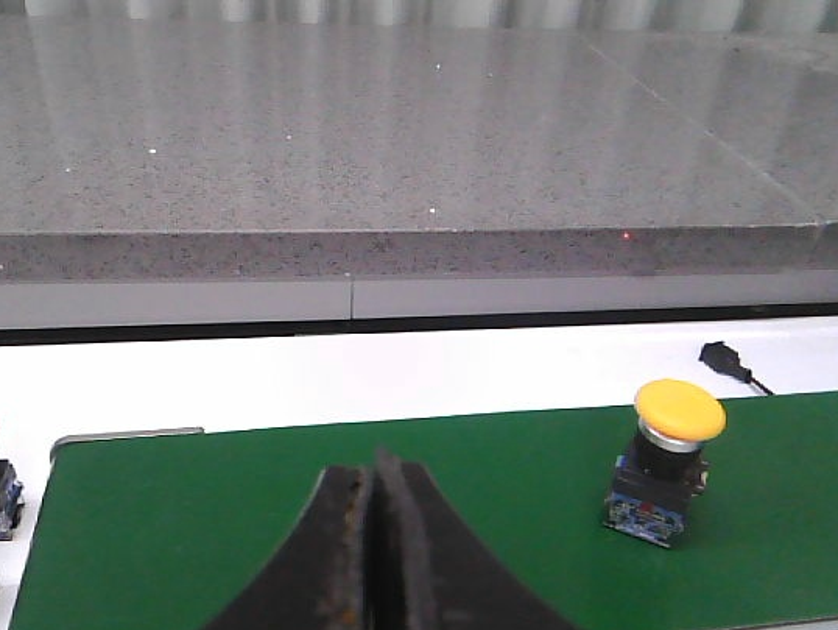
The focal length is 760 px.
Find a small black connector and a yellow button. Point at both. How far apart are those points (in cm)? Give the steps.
Small black connector: at (718, 354), depth ~ 59.9 cm
Yellow button: at (676, 409), depth ~ 33.7 cm
Gap in the image plane ~ 13.9 cm
Depth gap = 59.9 - 33.7 = 26.2 cm
Straight-line distance = sqrt(gap in the image plane**2 + depth gap**2) = sqrt(13.9**2 + 26.2**2) = 29.7 cm
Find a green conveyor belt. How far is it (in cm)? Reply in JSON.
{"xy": [158, 526], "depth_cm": 36.2}
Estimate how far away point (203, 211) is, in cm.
57.6
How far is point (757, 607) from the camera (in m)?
0.337
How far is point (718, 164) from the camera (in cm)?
69.9
